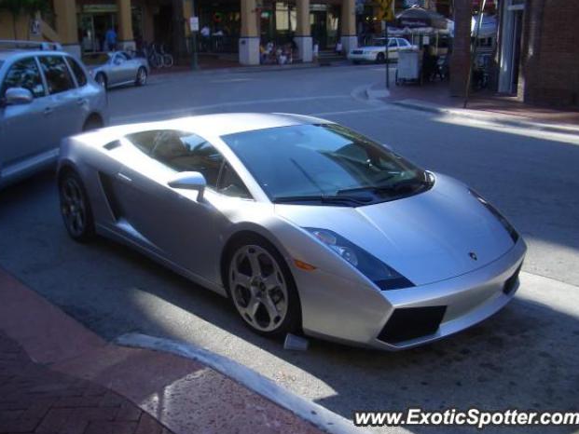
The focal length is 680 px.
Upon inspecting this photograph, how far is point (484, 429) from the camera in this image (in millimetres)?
3363

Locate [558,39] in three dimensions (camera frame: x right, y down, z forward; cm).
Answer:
(627, -415, 1579)

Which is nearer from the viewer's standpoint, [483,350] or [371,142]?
[483,350]

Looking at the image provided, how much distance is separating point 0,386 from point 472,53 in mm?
15930

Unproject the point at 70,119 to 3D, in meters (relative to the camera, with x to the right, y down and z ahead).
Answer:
(-2.81, -1.25, 8.68)

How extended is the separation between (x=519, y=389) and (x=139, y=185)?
3.15m

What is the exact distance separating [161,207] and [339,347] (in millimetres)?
1763

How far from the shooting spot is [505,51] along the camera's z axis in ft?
64.3

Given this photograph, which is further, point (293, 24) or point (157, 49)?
point (293, 24)

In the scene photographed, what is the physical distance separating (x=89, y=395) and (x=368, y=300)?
154 cm

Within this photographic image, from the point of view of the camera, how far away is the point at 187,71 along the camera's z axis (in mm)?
32782

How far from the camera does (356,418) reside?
11.3 ft

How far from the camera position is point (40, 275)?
18.6 ft

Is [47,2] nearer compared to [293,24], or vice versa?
[47,2]

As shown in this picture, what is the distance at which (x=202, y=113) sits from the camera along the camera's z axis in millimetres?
16298

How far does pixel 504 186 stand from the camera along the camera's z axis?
27.4ft

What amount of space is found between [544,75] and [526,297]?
12914mm

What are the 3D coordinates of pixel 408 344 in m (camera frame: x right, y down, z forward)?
(0.67, 0.72, 3.82)

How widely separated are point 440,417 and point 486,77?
65.1ft

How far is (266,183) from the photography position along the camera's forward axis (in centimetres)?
453

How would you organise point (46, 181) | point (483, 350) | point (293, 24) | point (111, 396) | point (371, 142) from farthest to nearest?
point (293, 24) > point (46, 181) > point (371, 142) > point (483, 350) > point (111, 396)

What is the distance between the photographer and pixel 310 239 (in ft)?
13.0

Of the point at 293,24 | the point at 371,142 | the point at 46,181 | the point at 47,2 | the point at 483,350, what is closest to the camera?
the point at 483,350
